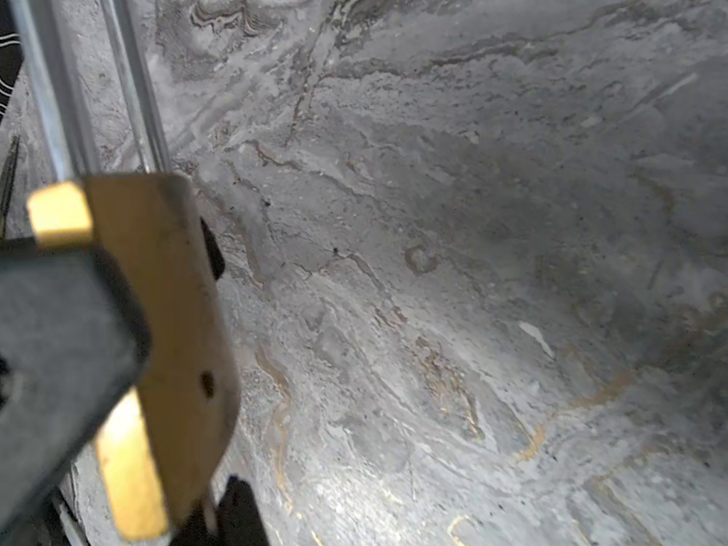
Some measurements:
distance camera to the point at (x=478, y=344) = 22 cm
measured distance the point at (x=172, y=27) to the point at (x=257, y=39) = 9 cm
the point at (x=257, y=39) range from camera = 28 cm
